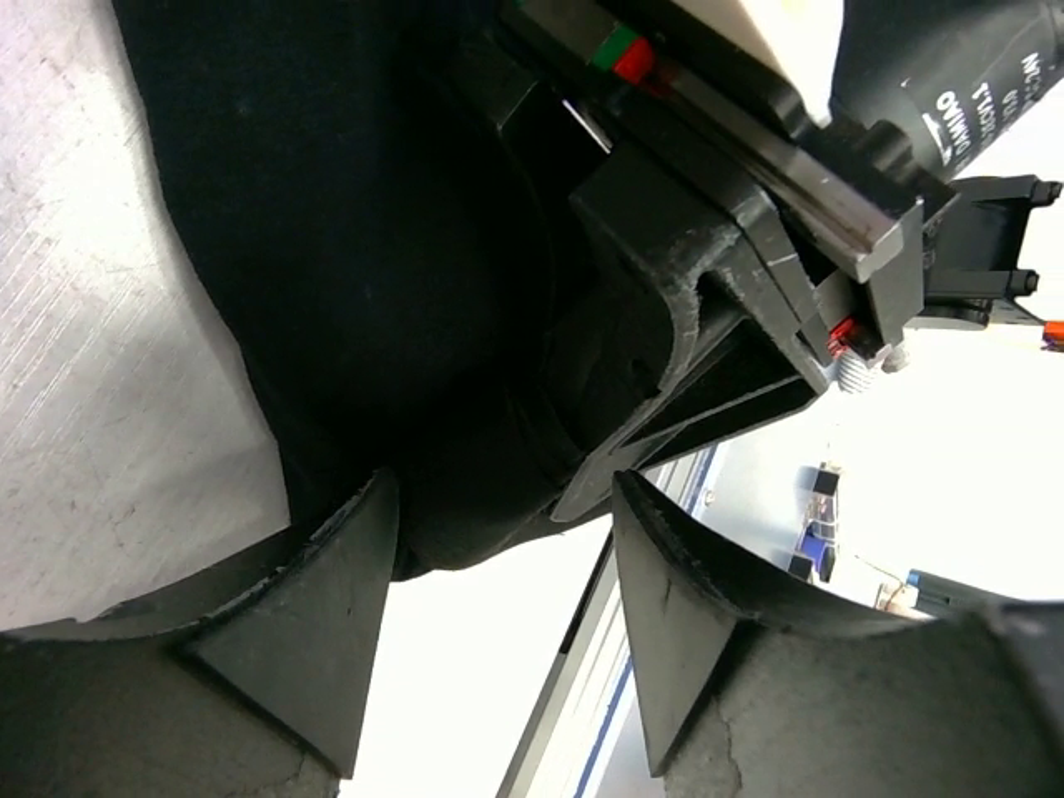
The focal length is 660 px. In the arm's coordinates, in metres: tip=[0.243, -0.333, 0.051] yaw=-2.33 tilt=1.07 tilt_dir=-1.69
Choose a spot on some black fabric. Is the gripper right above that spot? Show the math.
Black fabric: at (341, 240)
Spot straight below the gripper: (496, 478)
Offset right in the image ≈ -0.016 m
Offset up in the image ≈ 0.053 m
Image right, in the arm's axes = (cos(yaw), sin(yaw)) = (cos(-2.33), sin(-2.33)) = (-0.688, -0.725)
Image up, in the arm's axes = (-sin(yaw), cos(yaw)) = (0.725, -0.688)
Move = offset right · image right + offset up · image up = -0.016 · (-0.688, -0.725) + 0.053 · (0.725, -0.688) = (0.049, -0.025) m
Goal = tip + move = (0.243, -0.333) + (0.049, -0.025) = (0.292, -0.358) m
Length of the move = √(0.049² + (-0.025)²) = 0.055 m
Lined up (within 0.02 m)? 0.055 ≥ 0.02, so no
